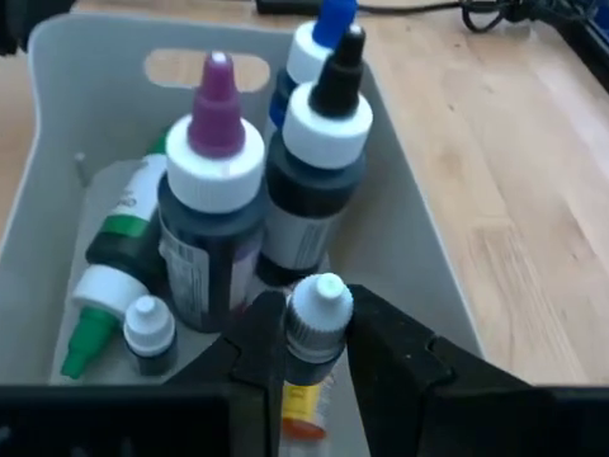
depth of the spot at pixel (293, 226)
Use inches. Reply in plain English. The distance from the camera to the spot at pixel (293, 226) is 6.1 in.
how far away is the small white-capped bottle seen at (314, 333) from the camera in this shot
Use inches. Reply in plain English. By my estimate, the small white-capped bottle seen at (314, 333) is 3.6 in from the camera.
